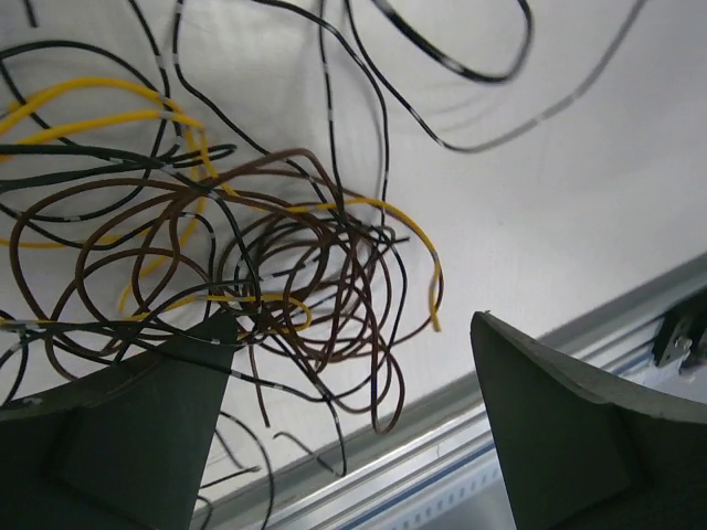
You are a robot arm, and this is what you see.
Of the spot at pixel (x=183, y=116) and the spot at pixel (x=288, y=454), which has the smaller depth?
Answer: The spot at pixel (x=183, y=116).
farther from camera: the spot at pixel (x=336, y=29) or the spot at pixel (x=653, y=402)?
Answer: The spot at pixel (x=336, y=29).
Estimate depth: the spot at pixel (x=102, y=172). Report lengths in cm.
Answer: 12.2 centimeters.
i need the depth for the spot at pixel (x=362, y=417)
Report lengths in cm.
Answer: 24.7 centimeters.
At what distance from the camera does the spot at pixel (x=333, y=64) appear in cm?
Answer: 13.2 centimeters.
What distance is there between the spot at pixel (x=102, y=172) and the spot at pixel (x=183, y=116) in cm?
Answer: 2.8 centimeters.
